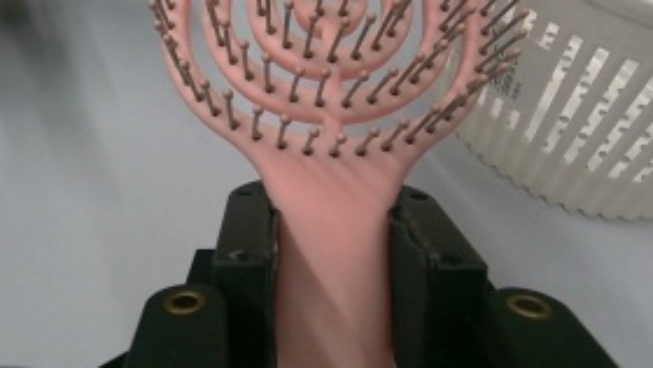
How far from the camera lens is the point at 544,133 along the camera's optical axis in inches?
7.51

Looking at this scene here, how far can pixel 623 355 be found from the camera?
188 millimetres

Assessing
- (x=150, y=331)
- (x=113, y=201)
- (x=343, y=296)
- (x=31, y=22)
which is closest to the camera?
(x=150, y=331)

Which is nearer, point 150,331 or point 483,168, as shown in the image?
point 150,331

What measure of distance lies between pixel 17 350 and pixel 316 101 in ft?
0.57

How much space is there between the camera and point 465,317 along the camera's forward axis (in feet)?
0.24

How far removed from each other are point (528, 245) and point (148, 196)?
0.16 m

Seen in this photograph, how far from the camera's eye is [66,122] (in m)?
0.25

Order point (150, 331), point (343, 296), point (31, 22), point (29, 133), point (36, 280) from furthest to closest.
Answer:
point (31, 22)
point (29, 133)
point (36, 280)
point (343, 296)
point (150, 331)

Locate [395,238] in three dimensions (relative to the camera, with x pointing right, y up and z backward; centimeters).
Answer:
(1.1, -0.9, -8.8)

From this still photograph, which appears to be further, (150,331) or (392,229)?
(392,229)

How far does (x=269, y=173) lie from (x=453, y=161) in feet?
0.52

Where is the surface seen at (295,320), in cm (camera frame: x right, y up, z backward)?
(-0.5, -2.2, -8.4)

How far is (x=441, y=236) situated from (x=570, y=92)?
11.3cm

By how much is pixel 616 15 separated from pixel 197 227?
0.542 feet

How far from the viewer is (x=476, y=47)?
0.09 m

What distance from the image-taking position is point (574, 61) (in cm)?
16.3

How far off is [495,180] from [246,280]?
0.18 meters

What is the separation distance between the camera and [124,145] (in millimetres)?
242

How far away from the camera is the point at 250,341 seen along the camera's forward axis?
0.237 ft

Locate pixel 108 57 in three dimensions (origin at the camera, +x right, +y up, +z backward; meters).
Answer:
(-0.124, 0.073, -0.278)

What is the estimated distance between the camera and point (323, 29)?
0.09m

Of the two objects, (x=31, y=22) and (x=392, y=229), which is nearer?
(x=392, y=229)
